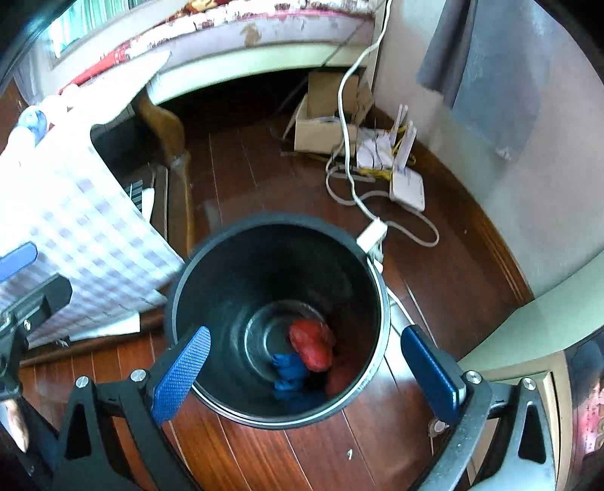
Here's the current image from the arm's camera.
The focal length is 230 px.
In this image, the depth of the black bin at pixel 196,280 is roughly 26.0 centimeters.
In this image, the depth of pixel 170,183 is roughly 53.6 centimeters.
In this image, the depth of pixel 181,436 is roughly 33.0 centimeters.
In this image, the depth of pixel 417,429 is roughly 34.3 centimeters.
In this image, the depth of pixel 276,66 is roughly 53.9 centimeters.
